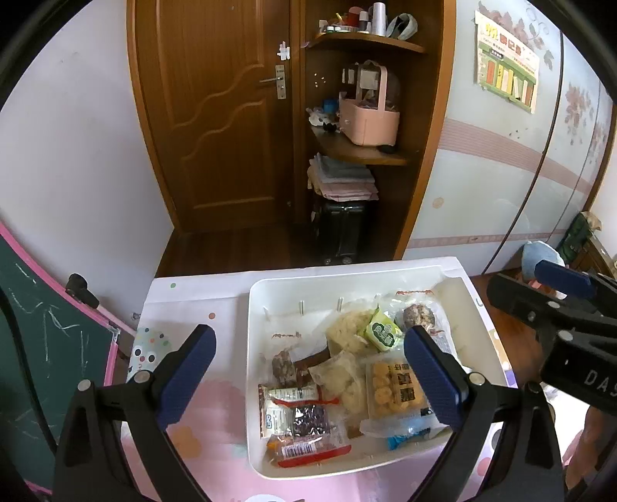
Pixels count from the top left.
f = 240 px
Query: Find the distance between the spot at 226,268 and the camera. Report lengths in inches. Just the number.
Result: 51.7
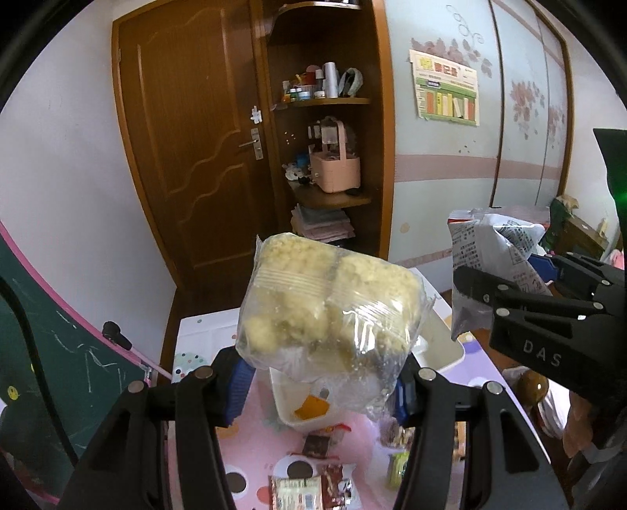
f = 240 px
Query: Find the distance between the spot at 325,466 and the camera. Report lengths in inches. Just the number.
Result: 11.0
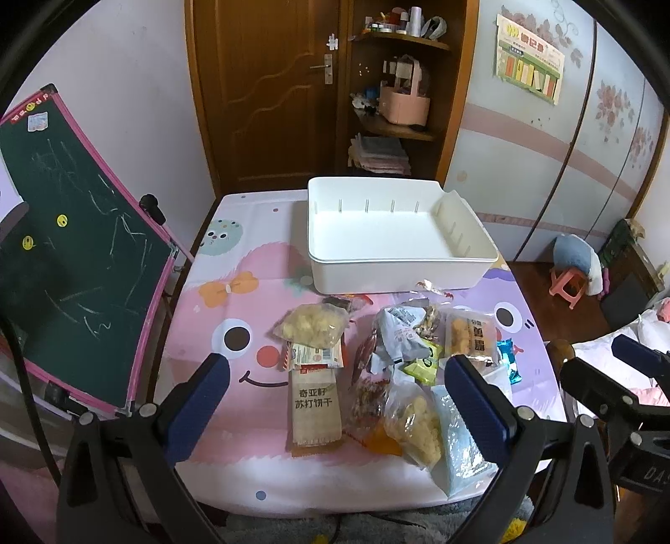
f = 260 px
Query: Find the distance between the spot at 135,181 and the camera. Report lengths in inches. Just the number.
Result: 29.7
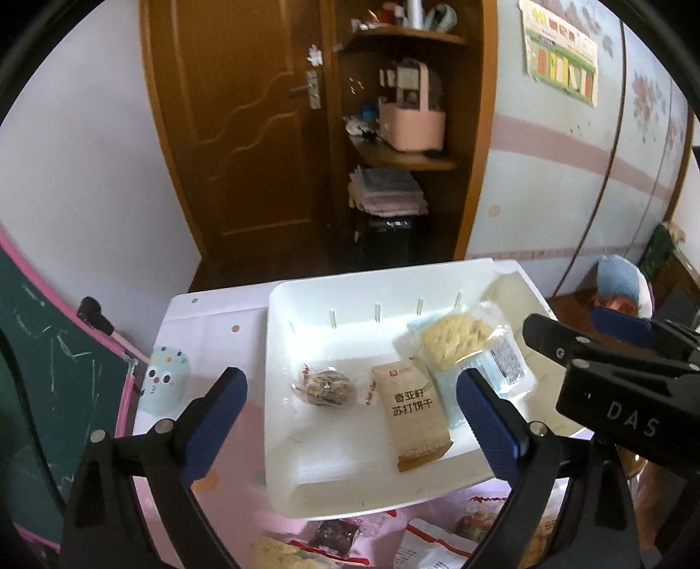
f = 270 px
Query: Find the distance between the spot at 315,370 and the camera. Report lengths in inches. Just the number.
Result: 12.3
